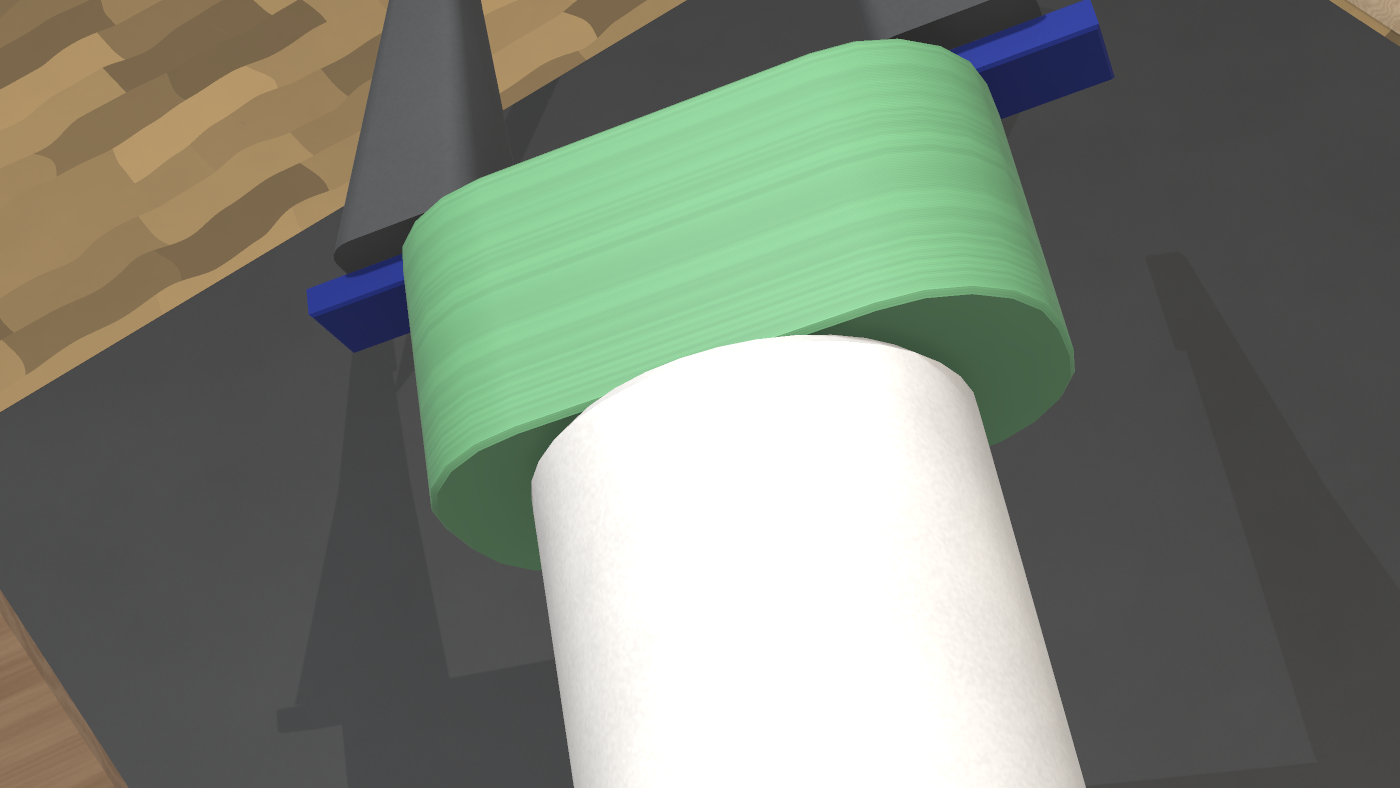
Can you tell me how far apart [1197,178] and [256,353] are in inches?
11.42

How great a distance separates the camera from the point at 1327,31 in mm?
628

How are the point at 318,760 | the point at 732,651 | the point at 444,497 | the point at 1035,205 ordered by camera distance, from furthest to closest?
the point at 1035,205 → the point at 318,760 → the point at 444,497 → the point at 732,651

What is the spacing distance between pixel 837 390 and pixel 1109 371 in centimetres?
31.4

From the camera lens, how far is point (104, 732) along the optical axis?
49.3 centimetres

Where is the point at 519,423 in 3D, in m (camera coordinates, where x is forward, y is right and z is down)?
(0.270, -0.025, 0.004)

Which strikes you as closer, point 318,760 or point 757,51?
point 318,760

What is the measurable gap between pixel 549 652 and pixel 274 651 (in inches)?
2.86

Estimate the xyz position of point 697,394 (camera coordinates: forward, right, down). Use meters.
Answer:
(0.253, 0.000, 0.000)

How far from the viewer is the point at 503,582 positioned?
1.692 ft

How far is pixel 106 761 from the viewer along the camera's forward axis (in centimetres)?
42.7

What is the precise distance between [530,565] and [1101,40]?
0.12 m

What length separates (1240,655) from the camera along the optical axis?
49.7 centimetres

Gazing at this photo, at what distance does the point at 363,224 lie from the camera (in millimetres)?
311

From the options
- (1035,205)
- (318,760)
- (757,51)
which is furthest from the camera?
(757,51)

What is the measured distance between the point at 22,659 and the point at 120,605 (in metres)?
0.15

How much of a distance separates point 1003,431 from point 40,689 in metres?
0.20

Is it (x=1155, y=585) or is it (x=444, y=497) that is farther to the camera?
(x=1155, y=585)

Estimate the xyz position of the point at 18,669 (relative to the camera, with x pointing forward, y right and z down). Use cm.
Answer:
(37.2, -13.2, 5.3)

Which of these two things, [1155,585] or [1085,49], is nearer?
[1085,49]

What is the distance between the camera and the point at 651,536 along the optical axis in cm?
24.8

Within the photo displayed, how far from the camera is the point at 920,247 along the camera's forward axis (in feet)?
0.86

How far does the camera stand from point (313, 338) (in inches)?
22.27
